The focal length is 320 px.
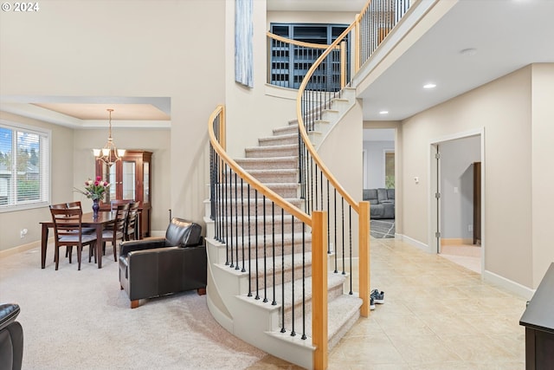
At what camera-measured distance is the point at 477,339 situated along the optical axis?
8.38ft

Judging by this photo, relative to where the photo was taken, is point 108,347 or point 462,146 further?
point 462,146

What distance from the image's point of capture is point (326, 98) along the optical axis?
5863 millimetres

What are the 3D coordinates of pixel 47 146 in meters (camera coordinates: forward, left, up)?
(6.50, 4.65, 0.77)

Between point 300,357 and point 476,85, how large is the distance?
4076 millimetres

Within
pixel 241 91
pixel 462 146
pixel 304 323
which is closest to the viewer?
pixel 304 323

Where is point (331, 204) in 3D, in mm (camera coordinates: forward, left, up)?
(4699, -804, -278)

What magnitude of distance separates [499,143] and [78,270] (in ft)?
19.1

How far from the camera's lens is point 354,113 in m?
4.89

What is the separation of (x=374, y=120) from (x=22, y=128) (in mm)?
6702

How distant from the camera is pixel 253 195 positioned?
12.3 feet

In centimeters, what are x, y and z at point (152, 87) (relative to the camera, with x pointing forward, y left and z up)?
(414, 160, 126)

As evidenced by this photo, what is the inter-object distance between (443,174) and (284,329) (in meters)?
4.92

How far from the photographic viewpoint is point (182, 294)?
3639 millimetres

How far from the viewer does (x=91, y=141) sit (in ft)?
23.9

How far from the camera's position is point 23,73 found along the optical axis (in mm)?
4055

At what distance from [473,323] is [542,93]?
2.49m

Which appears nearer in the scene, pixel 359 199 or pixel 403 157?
pixel 359 199

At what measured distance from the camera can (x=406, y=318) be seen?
2943 mm

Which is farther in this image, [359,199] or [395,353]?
[359,199]

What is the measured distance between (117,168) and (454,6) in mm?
6772

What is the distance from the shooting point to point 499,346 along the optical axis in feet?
8.02

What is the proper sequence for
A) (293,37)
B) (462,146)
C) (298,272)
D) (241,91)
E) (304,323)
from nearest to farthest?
(304,323), (298,272), (241,91), (462,146), (293,37)
